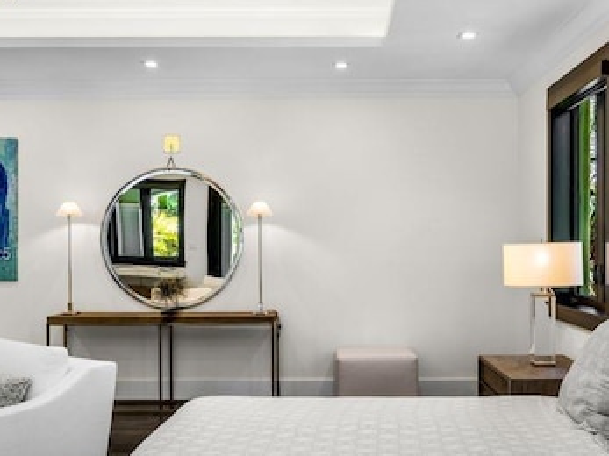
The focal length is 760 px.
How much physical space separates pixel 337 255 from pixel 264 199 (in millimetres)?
710

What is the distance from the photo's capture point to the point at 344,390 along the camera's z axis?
5256mm

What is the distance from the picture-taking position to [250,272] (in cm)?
585

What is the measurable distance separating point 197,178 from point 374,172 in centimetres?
136

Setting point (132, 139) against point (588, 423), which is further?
point (132, 139)

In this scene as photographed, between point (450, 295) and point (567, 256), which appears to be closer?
point (567, 256)

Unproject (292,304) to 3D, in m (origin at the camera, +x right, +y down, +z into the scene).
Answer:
(-0.09, 0.59, 5.84)

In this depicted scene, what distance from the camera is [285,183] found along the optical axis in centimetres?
584

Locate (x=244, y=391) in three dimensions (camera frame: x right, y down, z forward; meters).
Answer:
(-0.45, 1.26, 5.81)

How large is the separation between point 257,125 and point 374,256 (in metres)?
1.35

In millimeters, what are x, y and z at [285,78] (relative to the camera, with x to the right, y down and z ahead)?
(-137, -1106, 5668)

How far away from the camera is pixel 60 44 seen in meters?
4.87

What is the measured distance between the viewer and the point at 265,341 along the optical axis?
5816mm

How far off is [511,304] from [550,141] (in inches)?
56.9

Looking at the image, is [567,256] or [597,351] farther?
[567,256]

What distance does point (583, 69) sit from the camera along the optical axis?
4034 mm

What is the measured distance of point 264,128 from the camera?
5860 mm

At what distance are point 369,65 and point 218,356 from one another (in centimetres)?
245

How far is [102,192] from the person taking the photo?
5.91 metres

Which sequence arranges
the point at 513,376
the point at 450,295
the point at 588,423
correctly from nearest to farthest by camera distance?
the point at 588,423, the point at 513,376, the point at 450,295

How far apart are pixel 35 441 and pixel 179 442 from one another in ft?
3.99

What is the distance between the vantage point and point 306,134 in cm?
585

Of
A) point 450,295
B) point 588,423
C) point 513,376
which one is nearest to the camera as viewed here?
point 588,423
